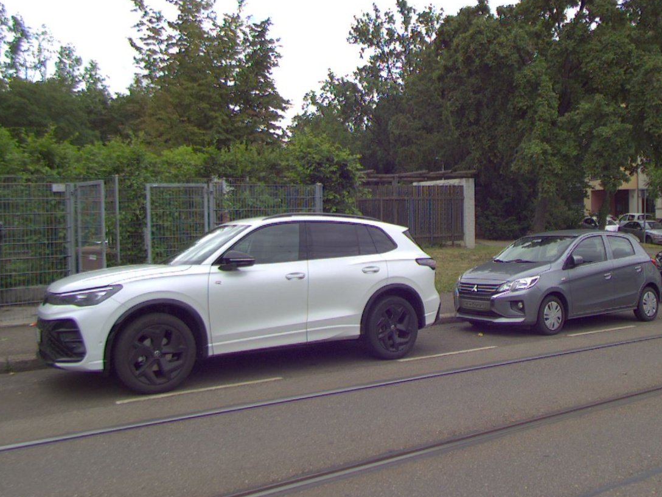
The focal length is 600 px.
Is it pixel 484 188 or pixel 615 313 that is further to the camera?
pixel 484 188

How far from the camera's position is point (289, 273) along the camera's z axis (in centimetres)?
634

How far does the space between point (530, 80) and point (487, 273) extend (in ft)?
27.3

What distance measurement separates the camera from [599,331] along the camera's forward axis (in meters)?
7.63

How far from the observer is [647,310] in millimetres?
9680

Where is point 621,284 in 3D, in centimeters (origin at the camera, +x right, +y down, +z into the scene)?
(464, 55, 931)

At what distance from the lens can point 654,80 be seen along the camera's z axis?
12778 mm

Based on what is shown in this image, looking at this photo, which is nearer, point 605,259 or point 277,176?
point 605,259

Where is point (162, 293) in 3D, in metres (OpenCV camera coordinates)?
(-1.51, 0.38, 5.56)

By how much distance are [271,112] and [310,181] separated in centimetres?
1424

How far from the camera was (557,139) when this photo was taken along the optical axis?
14.4 metres

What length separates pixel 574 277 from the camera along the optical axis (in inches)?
342

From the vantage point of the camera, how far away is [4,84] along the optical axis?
207 ft

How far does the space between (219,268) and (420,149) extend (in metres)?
25.5

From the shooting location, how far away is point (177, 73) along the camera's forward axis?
24.7 meters

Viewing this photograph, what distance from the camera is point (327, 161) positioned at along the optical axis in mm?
11692

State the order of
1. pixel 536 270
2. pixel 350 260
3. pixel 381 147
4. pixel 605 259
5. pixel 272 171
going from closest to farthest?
pixel 350 260 → pixel 536 270 → pixel 605 259 → pixel 272 171 → pixel 381 147

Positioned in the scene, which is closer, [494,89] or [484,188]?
[494,89]

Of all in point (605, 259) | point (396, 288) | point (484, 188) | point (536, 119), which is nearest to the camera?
point (396, 288)

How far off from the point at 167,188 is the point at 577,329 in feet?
25.8

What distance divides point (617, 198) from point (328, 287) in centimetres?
6159

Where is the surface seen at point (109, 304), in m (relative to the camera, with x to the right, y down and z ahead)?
(-1.94, 0.46, 5.44)

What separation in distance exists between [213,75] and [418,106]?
21.1 m
